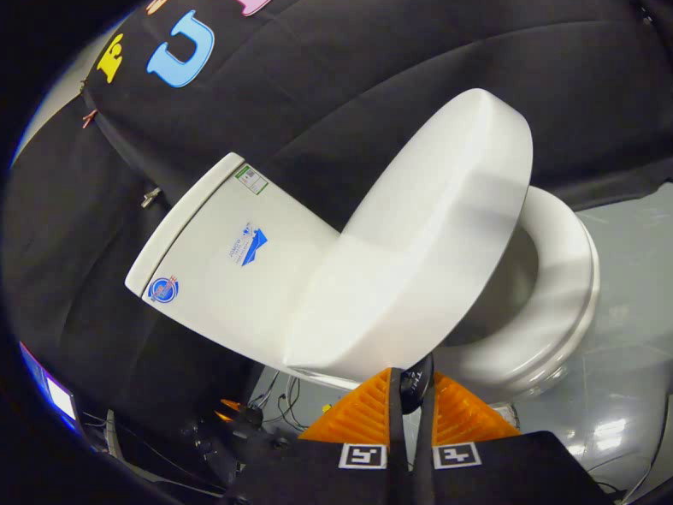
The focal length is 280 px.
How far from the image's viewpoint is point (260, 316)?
45.1cm

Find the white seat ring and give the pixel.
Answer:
[562,288]

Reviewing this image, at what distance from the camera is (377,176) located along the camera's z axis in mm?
739

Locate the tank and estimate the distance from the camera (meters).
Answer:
(233,253), 0.462 meters

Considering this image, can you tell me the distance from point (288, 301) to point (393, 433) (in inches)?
16.72

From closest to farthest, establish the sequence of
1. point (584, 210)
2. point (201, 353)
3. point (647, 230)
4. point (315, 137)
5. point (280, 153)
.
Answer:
1. point (647, 230)
2. point (584, 210)
3. point (315, 137)
4. point (280, 153)
5. point (201, 353)

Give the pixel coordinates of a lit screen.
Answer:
(60, 397)

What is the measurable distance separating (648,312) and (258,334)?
68.7cm

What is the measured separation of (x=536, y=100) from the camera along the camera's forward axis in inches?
15.20

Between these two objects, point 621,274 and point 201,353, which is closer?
point 621,274

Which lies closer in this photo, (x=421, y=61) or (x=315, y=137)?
(x=421, y=61)

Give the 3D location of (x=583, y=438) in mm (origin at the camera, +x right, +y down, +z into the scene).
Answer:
(371, 369, 217)

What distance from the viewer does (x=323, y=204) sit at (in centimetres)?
91.2

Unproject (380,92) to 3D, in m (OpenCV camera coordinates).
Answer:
(0.073, -0.409, 0.529)

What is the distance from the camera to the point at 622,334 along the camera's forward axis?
0.889 feet

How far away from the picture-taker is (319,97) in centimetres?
59.0

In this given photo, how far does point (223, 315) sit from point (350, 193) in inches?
22.24

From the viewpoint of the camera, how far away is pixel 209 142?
2.800 ft

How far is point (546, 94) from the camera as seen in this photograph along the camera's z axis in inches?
14.26

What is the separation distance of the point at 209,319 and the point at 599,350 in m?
0.660
